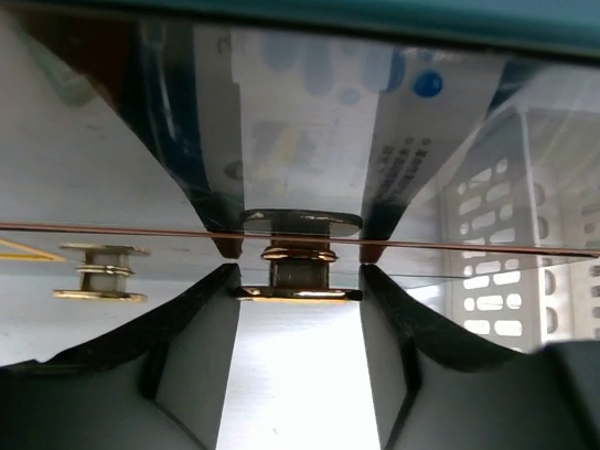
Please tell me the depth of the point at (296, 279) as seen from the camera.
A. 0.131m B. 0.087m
A.
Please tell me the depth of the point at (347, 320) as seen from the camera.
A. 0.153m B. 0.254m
B.
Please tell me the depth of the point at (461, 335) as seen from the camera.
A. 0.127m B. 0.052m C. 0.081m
C.
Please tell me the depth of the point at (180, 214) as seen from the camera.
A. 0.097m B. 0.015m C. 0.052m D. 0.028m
A.
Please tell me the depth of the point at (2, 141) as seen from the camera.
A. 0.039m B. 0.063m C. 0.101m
B.
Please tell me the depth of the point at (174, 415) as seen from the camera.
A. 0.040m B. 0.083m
B.
